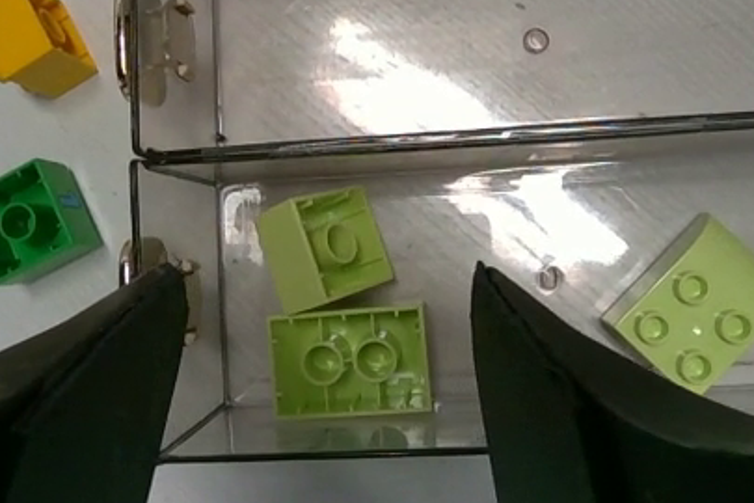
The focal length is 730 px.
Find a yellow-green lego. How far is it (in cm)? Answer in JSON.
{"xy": [323, 239], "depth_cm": 21.5}
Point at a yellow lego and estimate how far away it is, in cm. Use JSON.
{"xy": [25, 25], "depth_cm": 23.2}
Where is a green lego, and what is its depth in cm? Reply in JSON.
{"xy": [706, 299], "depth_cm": 20.9}
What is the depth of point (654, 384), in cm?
8.8
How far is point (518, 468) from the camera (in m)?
0.110
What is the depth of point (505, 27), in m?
0.243
